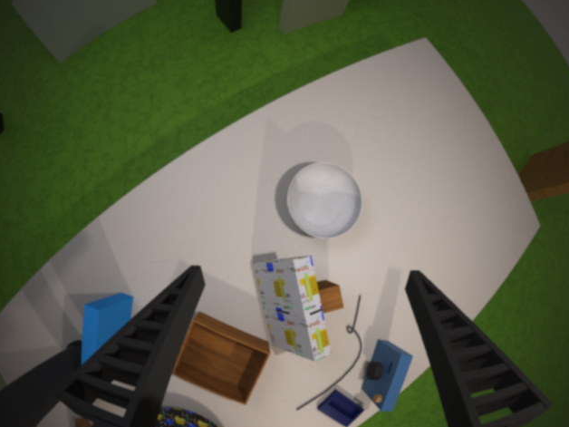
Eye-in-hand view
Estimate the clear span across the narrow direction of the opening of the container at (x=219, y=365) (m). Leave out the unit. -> 0.117
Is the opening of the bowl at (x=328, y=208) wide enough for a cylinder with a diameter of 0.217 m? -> nope
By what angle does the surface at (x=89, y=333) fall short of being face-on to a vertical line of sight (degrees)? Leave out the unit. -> 0
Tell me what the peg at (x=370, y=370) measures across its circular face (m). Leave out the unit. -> 0.041
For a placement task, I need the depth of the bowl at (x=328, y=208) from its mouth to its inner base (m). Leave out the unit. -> 0.051
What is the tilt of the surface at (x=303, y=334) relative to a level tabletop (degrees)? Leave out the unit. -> 64
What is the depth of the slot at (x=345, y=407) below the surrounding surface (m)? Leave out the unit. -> 0.013
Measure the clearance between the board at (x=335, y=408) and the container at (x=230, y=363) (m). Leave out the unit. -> 0.162
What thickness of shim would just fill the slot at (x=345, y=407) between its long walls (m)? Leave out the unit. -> 0.031
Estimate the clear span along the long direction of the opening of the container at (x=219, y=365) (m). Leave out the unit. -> 0.144
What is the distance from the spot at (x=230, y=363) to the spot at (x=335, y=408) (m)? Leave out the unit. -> 0.256
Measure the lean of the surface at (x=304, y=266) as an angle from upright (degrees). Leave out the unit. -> 64
